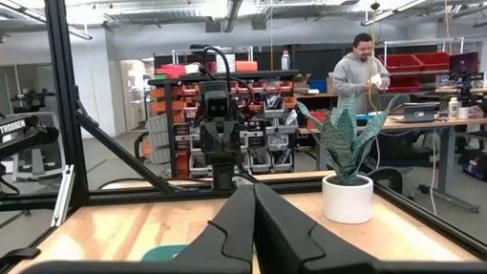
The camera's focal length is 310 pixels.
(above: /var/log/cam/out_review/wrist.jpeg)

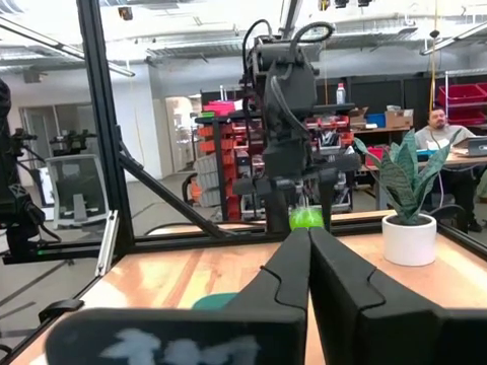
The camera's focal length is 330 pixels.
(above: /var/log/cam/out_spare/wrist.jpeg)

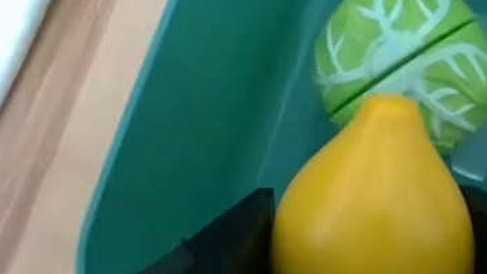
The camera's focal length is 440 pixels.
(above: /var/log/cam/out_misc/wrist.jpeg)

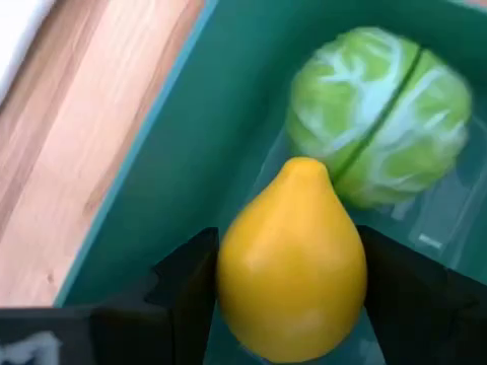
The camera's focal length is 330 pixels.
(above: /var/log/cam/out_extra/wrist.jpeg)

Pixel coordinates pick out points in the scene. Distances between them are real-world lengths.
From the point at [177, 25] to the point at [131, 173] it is 0.10 metres.
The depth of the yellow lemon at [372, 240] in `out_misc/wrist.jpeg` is 0.08 metres.
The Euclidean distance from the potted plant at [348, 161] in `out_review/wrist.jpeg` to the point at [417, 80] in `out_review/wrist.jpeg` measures 3.94 metres.
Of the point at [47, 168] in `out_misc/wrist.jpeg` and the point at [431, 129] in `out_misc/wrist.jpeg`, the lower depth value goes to the point at [431, 129] in `out_misc/wrist.jpeg`.
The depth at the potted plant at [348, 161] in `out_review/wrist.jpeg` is 0.60 metres.
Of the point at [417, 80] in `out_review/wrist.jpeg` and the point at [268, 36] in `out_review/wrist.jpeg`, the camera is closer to the point at [417, 80] in `out_review/wrist.jpeg`.
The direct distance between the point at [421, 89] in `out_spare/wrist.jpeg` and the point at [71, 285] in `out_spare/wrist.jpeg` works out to 4.26 metres.
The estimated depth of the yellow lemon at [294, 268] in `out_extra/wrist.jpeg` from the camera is 0.08 metres.
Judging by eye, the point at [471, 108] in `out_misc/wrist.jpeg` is 0.10 metres from the camera.
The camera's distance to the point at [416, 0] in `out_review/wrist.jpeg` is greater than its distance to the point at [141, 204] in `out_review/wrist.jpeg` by 3.93 metres.
